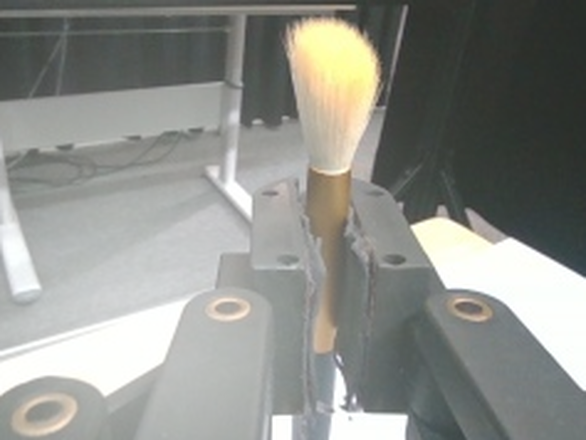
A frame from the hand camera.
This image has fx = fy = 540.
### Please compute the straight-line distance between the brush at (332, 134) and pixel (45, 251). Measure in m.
1.64

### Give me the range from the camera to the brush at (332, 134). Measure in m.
0.09

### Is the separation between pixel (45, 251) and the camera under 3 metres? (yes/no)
Yes

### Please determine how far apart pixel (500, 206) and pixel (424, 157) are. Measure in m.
0.26

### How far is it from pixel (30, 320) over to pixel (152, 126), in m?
0.71

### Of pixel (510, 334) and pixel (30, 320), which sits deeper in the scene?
pixel (30, 320)

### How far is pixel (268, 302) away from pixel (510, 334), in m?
0.03

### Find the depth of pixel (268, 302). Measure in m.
0.07

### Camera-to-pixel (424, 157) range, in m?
1.59

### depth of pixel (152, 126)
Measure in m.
1.71

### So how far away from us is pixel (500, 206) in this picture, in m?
1.49

